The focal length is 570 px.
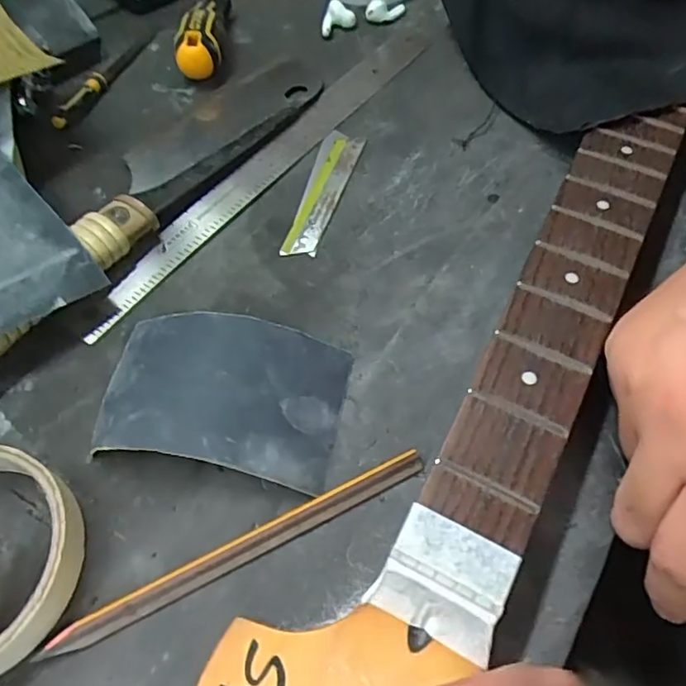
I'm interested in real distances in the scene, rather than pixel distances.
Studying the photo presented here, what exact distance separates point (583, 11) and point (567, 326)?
242 millimetres

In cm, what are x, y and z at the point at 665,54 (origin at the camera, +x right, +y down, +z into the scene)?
(20.1, -18.0, 35.8)

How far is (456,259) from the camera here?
0.31 meters

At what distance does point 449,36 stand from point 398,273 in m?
0.22

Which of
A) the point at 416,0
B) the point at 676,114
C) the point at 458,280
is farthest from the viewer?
the point at 416,0

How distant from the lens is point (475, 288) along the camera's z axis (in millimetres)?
297

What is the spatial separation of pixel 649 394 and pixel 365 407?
4.48 inches

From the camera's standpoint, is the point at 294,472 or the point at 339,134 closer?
the point at 294,472

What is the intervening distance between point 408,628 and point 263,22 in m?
0.42

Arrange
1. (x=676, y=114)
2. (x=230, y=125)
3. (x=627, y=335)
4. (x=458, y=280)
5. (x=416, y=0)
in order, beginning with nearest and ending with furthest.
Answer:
1. (x=627, y=335)
2. (x=458, y=280)
3. (x=676, y=114)
4. (x=230, y=125)
5. (x=416, y=0)

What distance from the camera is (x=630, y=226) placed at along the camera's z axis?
0.28 m

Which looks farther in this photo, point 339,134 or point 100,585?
point 339,134

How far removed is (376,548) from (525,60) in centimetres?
31.6

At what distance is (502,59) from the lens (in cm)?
37.7

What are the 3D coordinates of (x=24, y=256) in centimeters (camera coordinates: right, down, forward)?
(-15.1, -4.1, 27.2)

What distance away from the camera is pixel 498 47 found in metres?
0.38

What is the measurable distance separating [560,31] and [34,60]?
12.77 inches

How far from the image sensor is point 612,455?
24.9 centimetres

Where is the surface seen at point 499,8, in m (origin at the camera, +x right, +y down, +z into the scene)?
(0.102, -0.219, 0.376)

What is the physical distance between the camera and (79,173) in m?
0.34

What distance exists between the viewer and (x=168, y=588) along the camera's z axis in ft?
0.70

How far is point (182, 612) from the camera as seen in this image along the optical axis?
213 millimetres

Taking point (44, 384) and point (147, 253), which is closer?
point (44, 384)
